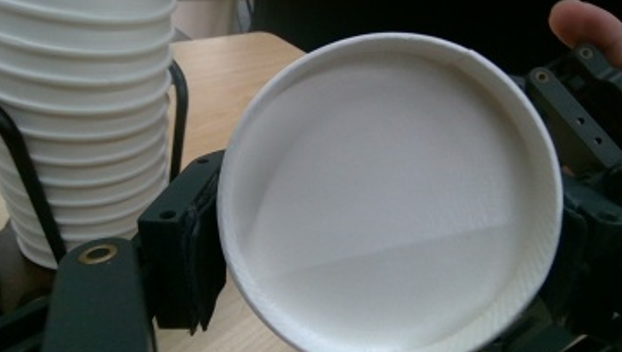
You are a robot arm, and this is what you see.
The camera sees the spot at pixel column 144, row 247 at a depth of 7.4 centimetres.
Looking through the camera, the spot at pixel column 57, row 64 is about 15.4 centimetres away.
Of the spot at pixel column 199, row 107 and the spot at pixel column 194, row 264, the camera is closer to the spot at pixel column 194, row 264.
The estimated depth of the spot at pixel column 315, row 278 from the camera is 8.1 centimetres.
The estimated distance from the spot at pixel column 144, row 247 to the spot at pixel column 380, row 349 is 5.2 centimetres.
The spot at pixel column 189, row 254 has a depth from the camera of 7.6 centimetres.
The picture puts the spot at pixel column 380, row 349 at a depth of 7.7 centimetres.
